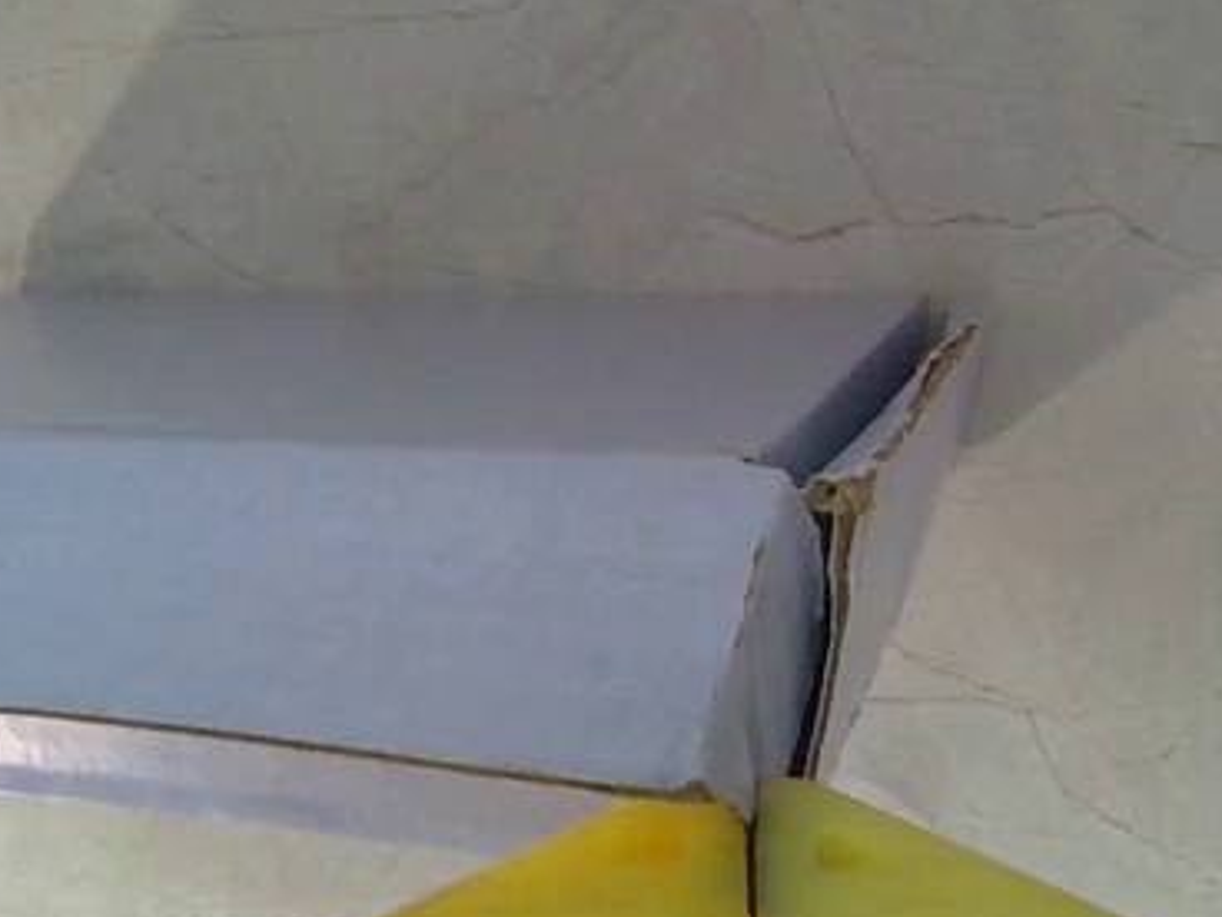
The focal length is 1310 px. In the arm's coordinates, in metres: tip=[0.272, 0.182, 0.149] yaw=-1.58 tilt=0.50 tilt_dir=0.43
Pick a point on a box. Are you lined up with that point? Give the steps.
Box: at (446, 569)
Where the gripper would land: (926, 554)
Gap right in the image ≈ -0.028 m
Gap up in the image ≈ 0.017 m
Image right, in the arm's axes = (cos(yaw), sin(yaw)) = (cos(-1.58), sin(-1.58)) = (-0.009, -1.000)
Image up, in the arm's axes = (-sin(yaw), cos(yaw)) = (1.000, -0.009)
Move = gap right × image right + gap up × image up = -0.028 × (-0.009, -1.000) + 0.017 × (1.000, -0.009) = (0.017, 0.028) m
Goal = tip + move = (0.272, 0.182) + (0.017, 0.028) = (0.289, 0.210) m
Length of the move = √(0.017² + 0.028²) = 0.033 m
Lined up (within 0.02 m)? 0.033 ≥ 0.02, so no
